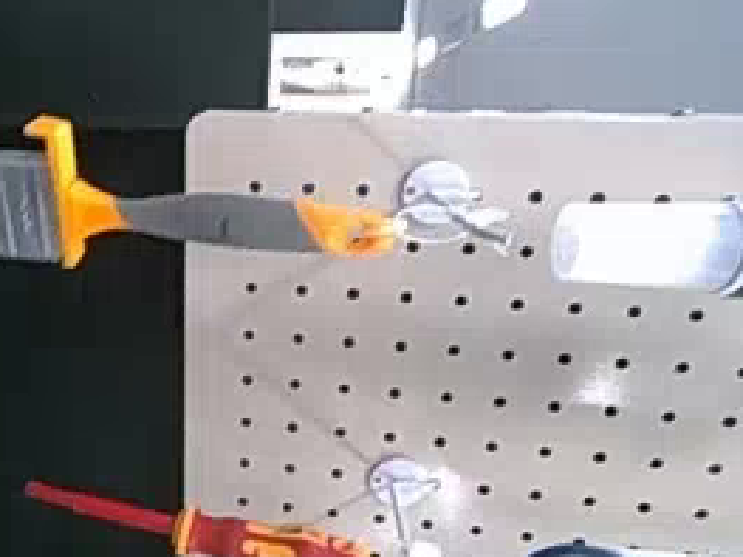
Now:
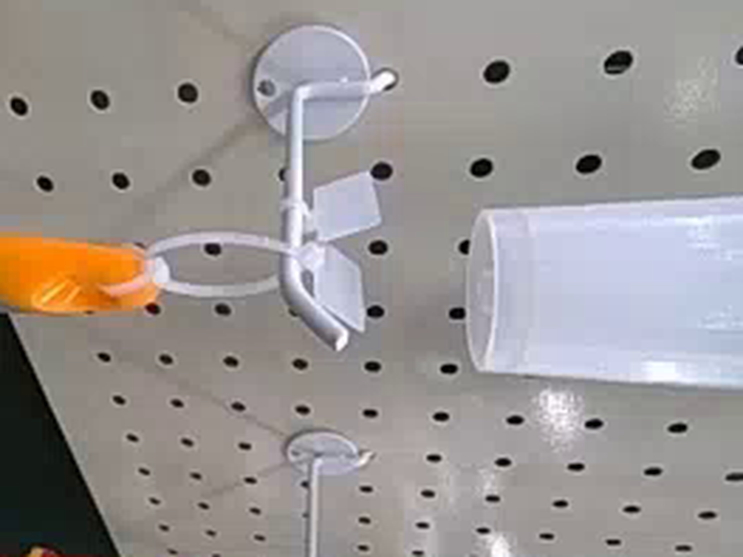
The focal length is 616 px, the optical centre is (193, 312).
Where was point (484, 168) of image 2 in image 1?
[528, 252]
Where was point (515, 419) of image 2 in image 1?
[544, 451]
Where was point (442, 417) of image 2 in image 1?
[492, 447]
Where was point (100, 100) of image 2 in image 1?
[308, 188]
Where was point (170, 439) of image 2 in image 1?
[277, 465]
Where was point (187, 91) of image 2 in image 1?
[363, 188]
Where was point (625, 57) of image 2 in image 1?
[601, 197]
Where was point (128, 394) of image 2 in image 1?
[255, 417]
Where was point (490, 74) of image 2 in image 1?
[531, 198]
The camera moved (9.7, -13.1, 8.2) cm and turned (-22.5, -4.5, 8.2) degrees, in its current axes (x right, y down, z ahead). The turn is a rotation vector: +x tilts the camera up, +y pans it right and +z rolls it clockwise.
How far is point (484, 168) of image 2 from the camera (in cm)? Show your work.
Match in image 1: (528, 252)
Lens distortion: small
Corrected for the turn = (528, 252) rotated by (22.5, 4.5, -8.2) degrees = (617, -92)
Parallax in y = -92 - 168 = -260 px
Pixels from centre = -92 - 312 = -404 px
Depth = (focal length * move down - pixels from centre * move ahead) / parallax = (616 * (-13.1) - (-404) * 8.2) / (-260) = (-8069.6 - (-3312.8)) / (-260) = -4756.8 / (-260) = 18.3 cm
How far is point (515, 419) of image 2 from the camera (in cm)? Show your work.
Match in image 1: (544, 451)
Lens distortion: small
Corrected for the turn = (544, 451) rotated by (22.5, 4.5, -8.2) degrees = (613, 149)
Parallax in y = 149 - 419 = -270 px
Pixels from centre = 149 - 312 = -163 px
Depth = (focal length * move down - pixels from centre * move ahead) / parallax = (616 * (-13.1) - (-163) * 8.2) / (-270) = (-8069.6 - (-1336.6)) / (-270) = -6733 / (-270) = 24.9 cm
